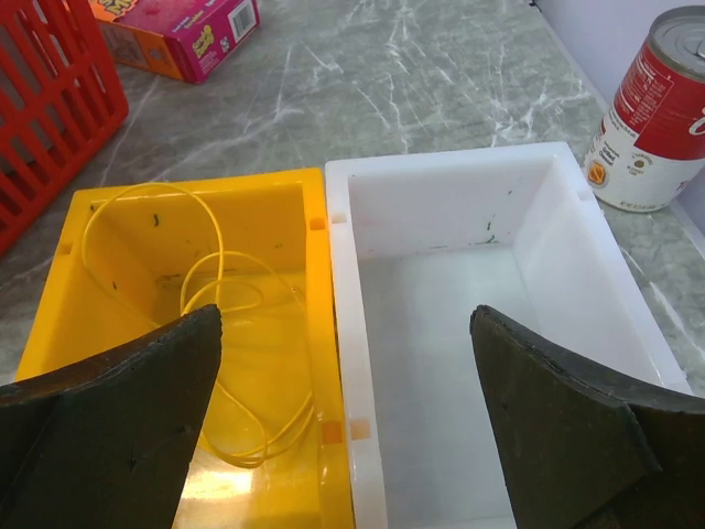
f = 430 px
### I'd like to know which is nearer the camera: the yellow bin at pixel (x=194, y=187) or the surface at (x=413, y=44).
the yellow bin at pixel (x=194, y=187)

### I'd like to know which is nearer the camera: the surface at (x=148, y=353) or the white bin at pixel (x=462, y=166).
the surface at (x=148, y=353)

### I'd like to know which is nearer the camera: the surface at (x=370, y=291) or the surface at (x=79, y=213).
the surface at (x=79, y=213)

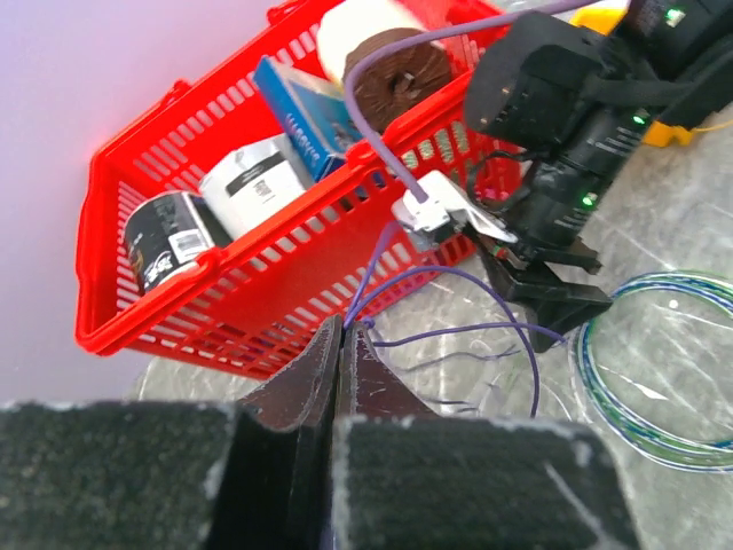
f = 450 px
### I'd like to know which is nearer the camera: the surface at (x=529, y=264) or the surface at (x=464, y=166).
the surface at (x=529, y=264)

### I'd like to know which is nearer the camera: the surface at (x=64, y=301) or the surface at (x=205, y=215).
the surface at (x=205, y=215)

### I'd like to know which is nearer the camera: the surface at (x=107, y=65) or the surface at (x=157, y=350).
the surface at (x=157, y=350)

